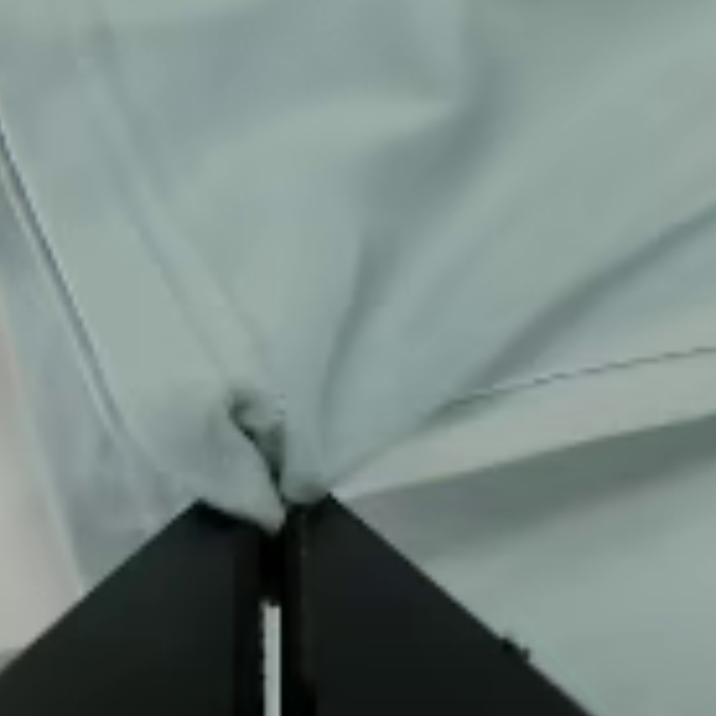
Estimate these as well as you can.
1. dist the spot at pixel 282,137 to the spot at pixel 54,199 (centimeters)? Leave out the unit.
4.2
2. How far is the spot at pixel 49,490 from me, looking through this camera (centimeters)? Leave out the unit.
23.3
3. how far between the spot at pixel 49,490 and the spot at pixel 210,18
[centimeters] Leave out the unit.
9.2
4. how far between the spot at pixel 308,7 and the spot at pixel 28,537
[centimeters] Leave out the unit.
11.1
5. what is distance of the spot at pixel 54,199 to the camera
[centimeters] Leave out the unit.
21.4
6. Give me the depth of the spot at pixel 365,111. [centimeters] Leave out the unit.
22.6
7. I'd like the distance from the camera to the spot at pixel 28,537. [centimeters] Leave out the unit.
23.5
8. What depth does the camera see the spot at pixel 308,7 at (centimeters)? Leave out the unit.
22.0
